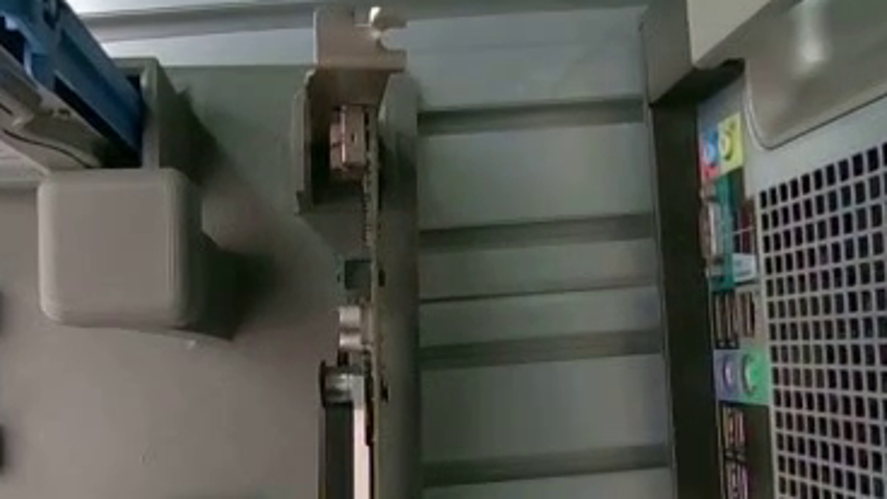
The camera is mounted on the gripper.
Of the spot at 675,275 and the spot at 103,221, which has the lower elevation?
It's the spot at 675,275.
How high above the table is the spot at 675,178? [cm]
It's 1.8 cm up.
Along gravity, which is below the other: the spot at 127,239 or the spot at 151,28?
The spot at 151,28 is lower.
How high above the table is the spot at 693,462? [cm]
It's 1.6 cm up.
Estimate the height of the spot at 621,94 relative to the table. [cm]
Its height is 0.0 cm.
